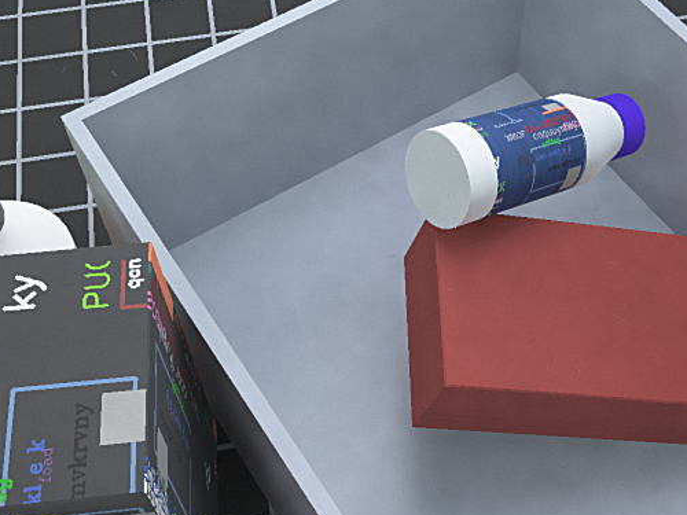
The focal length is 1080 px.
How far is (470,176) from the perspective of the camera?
1.422 feet

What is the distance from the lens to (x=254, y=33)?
49.8 centimetres

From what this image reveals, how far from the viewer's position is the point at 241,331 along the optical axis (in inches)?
21.53

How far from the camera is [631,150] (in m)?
0.501

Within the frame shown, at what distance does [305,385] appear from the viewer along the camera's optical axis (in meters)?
0.528

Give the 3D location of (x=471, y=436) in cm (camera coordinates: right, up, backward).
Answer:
(6.1, -8.5, -50.9)

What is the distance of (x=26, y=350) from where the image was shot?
36.7 centimetres

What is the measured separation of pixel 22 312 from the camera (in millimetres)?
375

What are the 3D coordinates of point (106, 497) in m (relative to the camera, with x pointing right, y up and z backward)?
(-0.073, -0.074, -0.337)

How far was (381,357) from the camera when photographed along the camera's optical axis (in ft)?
1.754

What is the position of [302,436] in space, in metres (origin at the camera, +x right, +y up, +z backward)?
(-0.019, -0.085, -0.514)

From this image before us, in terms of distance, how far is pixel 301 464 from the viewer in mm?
381

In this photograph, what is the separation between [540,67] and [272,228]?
17.7 cm
